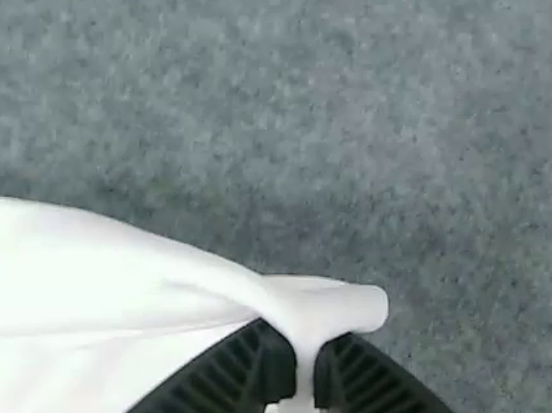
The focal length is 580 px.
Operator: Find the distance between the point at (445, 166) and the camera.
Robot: ~26.7 cm.
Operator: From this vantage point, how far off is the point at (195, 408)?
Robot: ~10.0 cm.
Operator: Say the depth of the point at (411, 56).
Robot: ~26.9 cm.
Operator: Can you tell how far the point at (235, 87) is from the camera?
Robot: ~25.2 cm.
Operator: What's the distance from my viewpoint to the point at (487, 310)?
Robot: ~26.4 cm.
